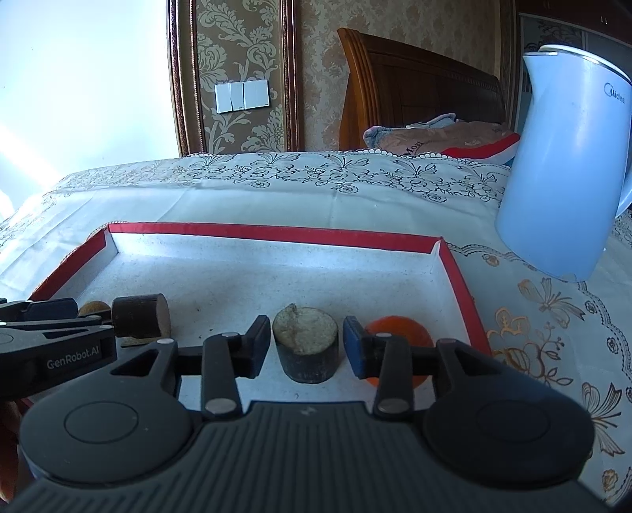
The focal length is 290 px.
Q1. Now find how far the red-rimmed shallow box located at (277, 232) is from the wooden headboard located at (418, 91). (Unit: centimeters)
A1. ~126.1 centimeters

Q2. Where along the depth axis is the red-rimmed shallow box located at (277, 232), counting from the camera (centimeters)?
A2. ~23.3 centimeters

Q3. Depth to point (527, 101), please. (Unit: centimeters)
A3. ~224.8 centimeters

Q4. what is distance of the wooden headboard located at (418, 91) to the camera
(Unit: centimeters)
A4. ~112.8 centimeters

